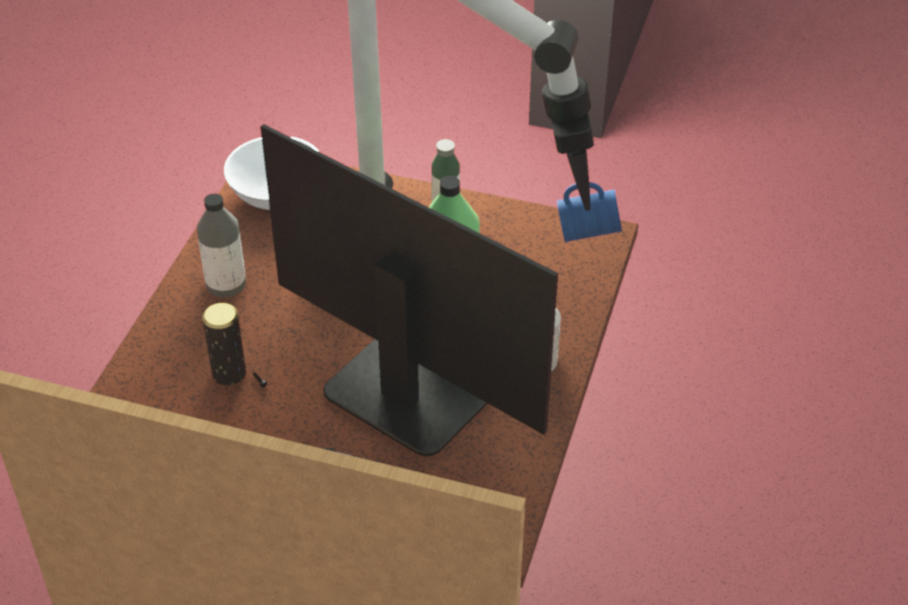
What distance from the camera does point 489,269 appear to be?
192.2cm

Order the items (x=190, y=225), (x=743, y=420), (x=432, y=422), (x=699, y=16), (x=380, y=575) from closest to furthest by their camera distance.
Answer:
(x=380, y=575)
(x=432, y=422)
(x=743, y=420)
(x=190, y=225)
(x=699, y=16)

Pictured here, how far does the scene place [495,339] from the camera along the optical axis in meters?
2.005

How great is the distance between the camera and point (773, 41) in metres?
4.031

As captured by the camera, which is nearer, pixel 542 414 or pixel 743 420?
pixel 542 414

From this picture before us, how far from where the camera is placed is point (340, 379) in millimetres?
2246

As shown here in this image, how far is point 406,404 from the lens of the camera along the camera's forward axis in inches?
86.49

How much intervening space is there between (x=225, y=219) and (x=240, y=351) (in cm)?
22.4

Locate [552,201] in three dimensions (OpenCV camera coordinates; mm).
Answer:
(241, -245, 3548)

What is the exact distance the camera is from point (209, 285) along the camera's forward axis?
7.811 feet

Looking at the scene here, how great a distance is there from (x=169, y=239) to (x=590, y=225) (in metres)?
1.455

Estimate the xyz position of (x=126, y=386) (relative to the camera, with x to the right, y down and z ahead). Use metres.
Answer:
(-0.506, 0.129, 2.249)

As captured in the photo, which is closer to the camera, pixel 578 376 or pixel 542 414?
pixel 542 414

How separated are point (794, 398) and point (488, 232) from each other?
94.8 cm

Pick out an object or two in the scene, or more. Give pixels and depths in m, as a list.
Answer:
- monitor (410,301): 2.052 m
- mug (590,219): 2.293 m

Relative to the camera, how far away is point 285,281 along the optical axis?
2264 mm

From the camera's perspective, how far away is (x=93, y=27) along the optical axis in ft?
13.362

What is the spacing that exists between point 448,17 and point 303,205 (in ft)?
6.949
